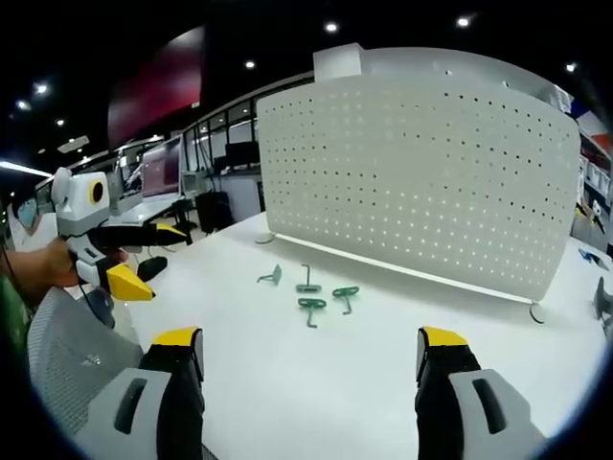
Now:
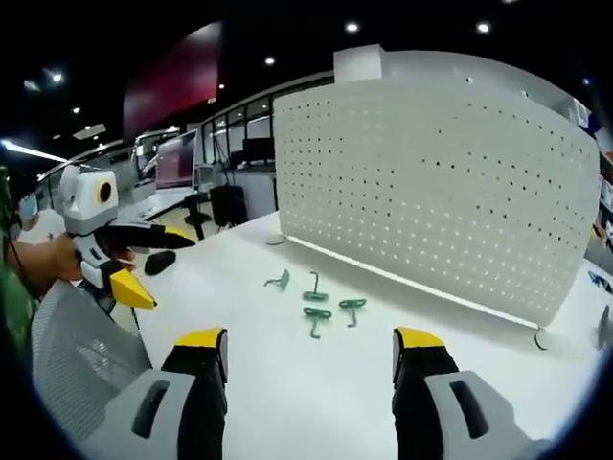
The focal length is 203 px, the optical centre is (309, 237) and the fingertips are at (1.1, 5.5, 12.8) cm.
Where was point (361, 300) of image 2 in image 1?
[354, 288]
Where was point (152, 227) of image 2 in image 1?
[144, 225]
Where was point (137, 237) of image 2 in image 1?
[129, 236]
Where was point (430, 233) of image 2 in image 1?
[415, 218]
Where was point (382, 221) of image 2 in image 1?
[368, 211]
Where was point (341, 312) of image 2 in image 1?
[335, 301]
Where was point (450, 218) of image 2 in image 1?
[434, 203]
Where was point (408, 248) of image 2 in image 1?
[395, 235]
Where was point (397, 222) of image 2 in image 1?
[382, 211]
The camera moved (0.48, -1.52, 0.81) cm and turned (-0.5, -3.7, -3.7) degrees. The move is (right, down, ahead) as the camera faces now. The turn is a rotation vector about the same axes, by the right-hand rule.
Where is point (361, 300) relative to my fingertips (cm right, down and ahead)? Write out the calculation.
Same point in image 1: (354, 288)
Lens distortion: too large to triangulate
Depth by eye ~ 30.3 cm
Right of the camera ~ 8.2 cm
Down from the camera ~ 10.0 cm
From the fingertips = (right, down, depth) - fingertips = (8.2, 10.0, 30.3) - (1.1, 5.5, 12.8) = (7.1, 4.5, 17.5) cm
Would the fingertips close on that exact spot? no
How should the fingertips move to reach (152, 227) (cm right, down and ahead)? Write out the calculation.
Same point in image 1: (144, 225)
Lens distortion: too large to triangulate
Depth by eye ~ 20.8 cm
Right of the camera ~ -20.7 cm
Down from the camera ~ -1.3 cm
From the fingertips = (right, down, depth) - fingertips = (-20.7, -1.3, 20.8) - (1.1, 5.5, 12.8) = (-21.8, -6.8, 8.0) cm
Would the fingertips close on that exact spot? no
